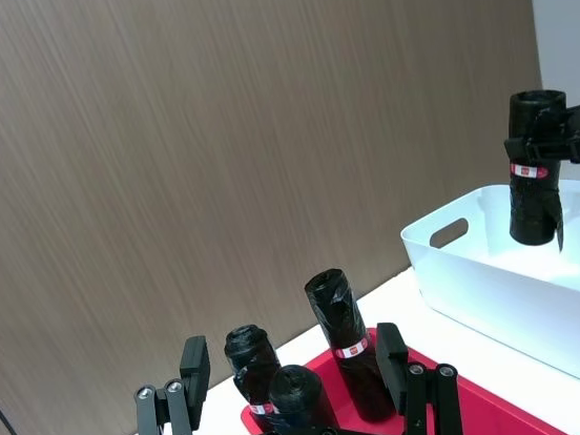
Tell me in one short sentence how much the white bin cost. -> I can't tell the white bin's cost from a photo.
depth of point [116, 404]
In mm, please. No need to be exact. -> 508 mm.
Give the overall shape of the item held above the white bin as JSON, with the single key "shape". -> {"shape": "cylinder"}
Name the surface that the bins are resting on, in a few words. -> A white tabletop.
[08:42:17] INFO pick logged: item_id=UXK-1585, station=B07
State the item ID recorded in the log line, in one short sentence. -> The item ID is UXK-1585.
